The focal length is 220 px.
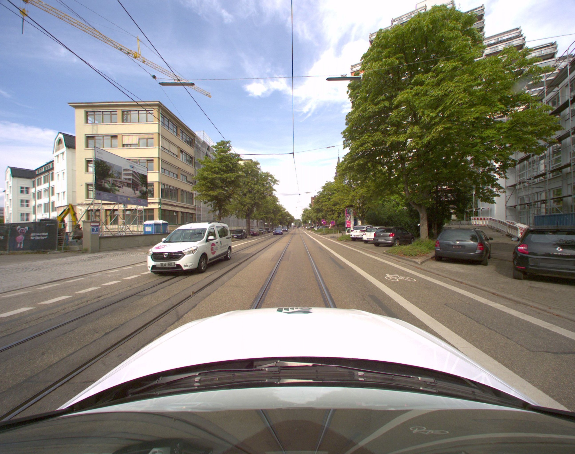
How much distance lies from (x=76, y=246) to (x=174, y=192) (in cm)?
2571

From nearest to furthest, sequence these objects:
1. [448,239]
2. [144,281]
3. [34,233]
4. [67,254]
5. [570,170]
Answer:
[144,281], [448,239], [67,254], [34,233], [570,170]

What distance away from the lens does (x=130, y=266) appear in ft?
31.2

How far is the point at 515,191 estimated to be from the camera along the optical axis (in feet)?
71.7

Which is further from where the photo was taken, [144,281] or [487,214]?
[487,214]

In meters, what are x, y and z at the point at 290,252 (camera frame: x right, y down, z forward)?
(-0.09, 1.57, 12.57)

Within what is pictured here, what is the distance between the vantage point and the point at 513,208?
72.0ft

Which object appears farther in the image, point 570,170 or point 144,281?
point 570,170

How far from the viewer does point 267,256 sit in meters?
11.3

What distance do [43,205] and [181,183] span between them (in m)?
53.7

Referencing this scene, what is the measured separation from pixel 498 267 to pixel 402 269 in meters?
3.59

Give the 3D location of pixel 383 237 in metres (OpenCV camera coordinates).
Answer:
(6.50, 0.80, 15.15)

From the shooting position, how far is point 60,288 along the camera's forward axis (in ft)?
19.0

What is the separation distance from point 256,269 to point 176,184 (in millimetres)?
38168

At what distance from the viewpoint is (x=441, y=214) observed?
58.7ft

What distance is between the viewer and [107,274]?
763 centimetres

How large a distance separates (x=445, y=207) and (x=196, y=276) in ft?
62.6

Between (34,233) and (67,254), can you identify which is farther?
(34,233)

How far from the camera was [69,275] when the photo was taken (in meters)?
7.71

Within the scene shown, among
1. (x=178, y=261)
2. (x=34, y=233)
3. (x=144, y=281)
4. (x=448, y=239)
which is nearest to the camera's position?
(x=144, y=281)

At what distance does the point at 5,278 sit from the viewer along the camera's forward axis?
7.27m

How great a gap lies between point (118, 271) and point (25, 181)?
9517 centimetres

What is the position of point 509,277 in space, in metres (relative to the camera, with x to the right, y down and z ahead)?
(6.36, 1.50, 6.29)
